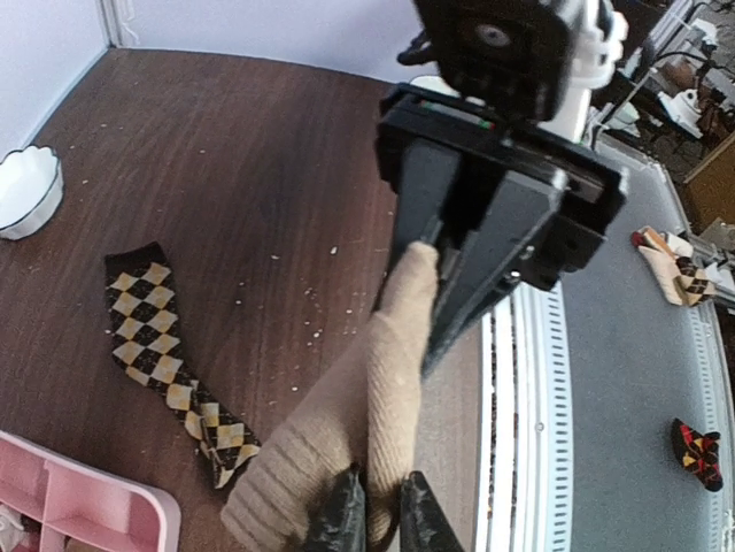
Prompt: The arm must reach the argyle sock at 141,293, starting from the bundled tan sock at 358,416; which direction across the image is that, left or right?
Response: left

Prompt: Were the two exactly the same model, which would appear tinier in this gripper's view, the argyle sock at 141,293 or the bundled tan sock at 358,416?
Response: the argyle sock

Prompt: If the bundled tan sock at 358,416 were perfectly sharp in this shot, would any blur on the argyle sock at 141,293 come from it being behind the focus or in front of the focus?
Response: behind the focus

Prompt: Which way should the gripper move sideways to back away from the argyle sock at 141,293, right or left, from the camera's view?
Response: right

